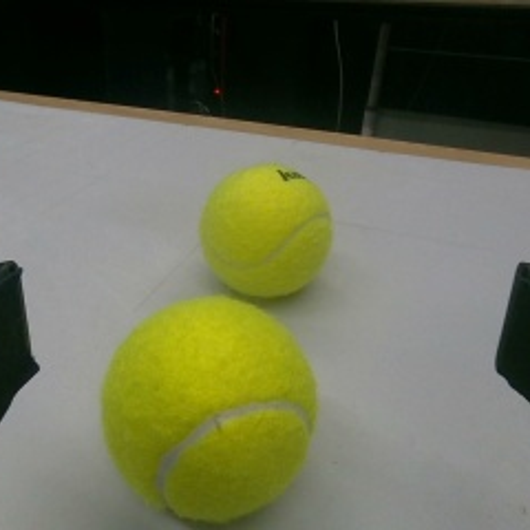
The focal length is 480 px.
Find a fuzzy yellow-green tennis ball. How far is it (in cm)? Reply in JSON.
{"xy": [208, 385], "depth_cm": 12.2}
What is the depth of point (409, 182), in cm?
37.7
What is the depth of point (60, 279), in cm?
26.8
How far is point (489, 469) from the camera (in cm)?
16.9
